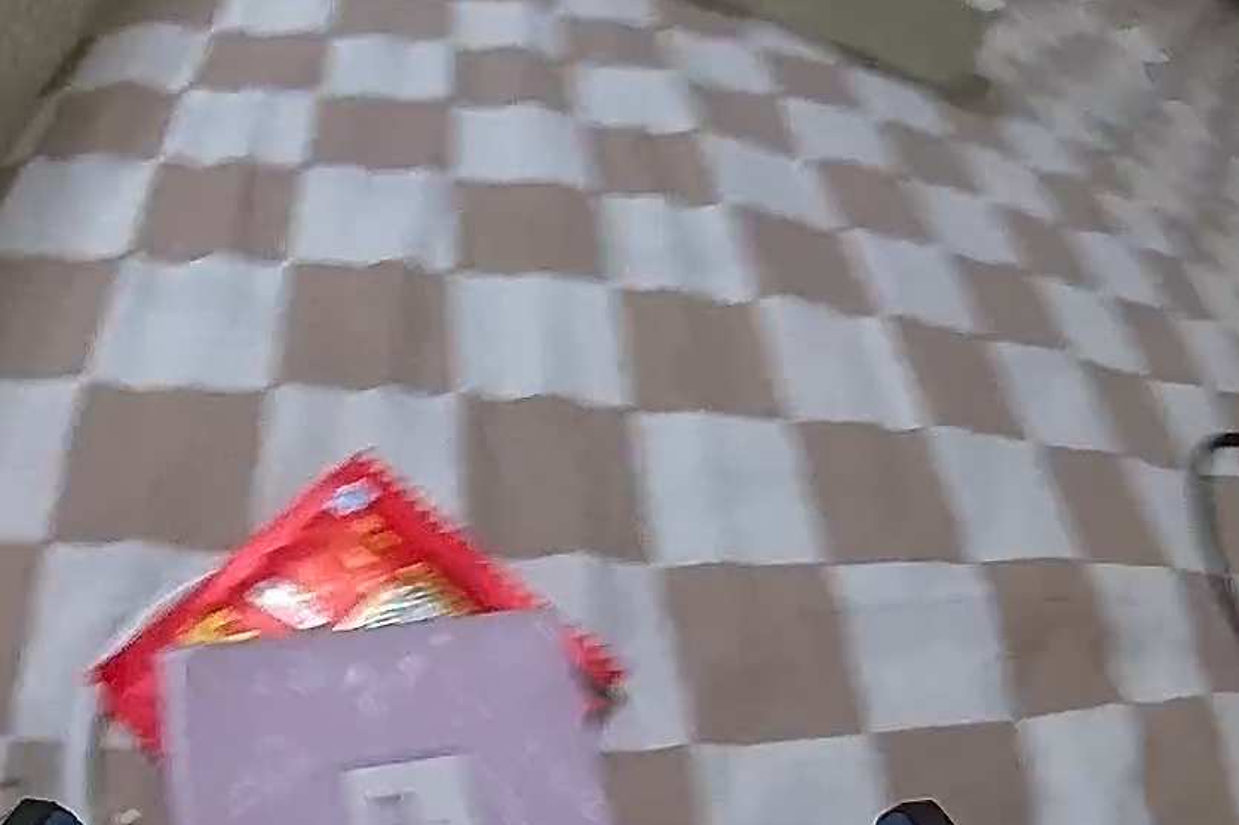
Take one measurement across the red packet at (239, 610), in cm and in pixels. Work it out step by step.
Real span ≈ 6.6 cm
Endpoints: (93, 666), (455, 529)
Apparent span = √((455 − 93)² + (666 − 529)²) = 387 px
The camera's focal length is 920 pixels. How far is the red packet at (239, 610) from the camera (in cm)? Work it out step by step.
Distance from the camera = focal length × real span ÷ apparent span = 920 × 6.6 ÷ 387 = 15.7 cm
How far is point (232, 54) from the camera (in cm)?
24.3
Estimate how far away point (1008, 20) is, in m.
0.393
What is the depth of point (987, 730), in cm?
16.5
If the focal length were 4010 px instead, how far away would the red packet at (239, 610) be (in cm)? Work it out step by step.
Distance from the camera = focal length × real span ÷ apparent span = 4010 × 6.6 ÷ 387 = 68.4 cm
